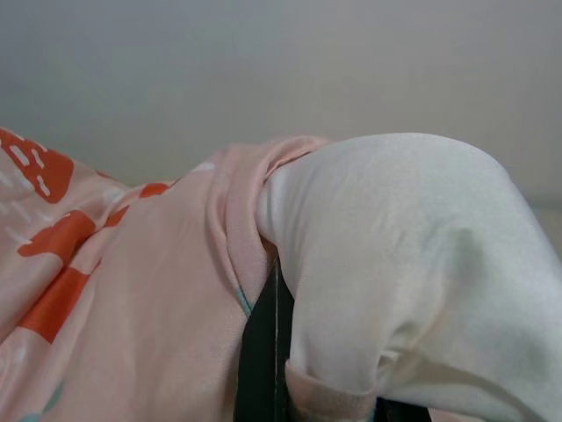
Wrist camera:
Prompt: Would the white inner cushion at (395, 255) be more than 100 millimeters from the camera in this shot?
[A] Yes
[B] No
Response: B

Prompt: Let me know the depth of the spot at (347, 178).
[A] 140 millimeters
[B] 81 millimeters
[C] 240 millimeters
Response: B

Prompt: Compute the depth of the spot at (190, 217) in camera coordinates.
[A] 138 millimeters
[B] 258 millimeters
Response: A

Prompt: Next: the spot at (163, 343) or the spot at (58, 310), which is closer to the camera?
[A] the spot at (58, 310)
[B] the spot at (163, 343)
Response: B

